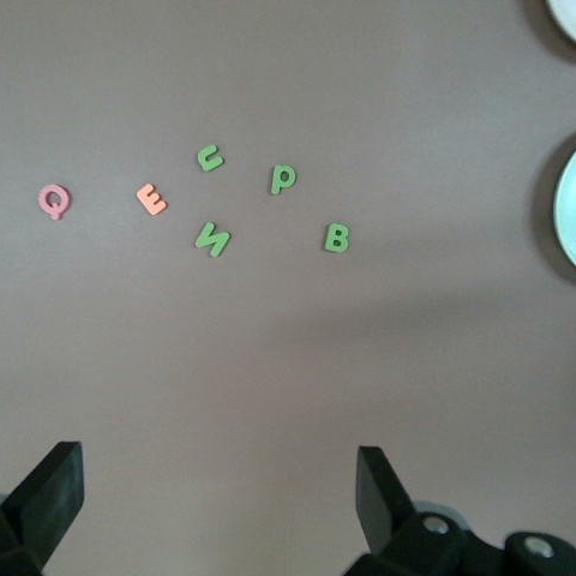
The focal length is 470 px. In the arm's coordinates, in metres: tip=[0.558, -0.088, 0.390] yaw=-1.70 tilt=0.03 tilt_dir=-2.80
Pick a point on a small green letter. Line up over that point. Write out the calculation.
Small green letter: at (285, 174)
Where the gripper would land: (237, 308)
Offset right in the image ≈ 0.058 m
Offset up in the image ≈ 0.154 m
Image right, in the arm's axes = (cos(yaw), sin(yaw)) = (cos(-1.70), sin(-1.70)) = (-0.129, -0.992)
Image up, in the arm's axes = (-sin(yaw), cos(yaw)) = (0.992, -0.129)
Move = offset right · image right + offset up · image up = 0.058 · (-0.129, -0.992) + 0.154 · (0.992, -0.129) = (0.145, -0.077) m
Target = tip + move = (0.558, -0.088) + (0.145, -0.077) = (0.703, -0.165) m
Length of the move = √(0.145² + (-0.077)²) = 0.164 m
Lined up already (within 0.02 m)? 0.164 ≥ 0.02, so no
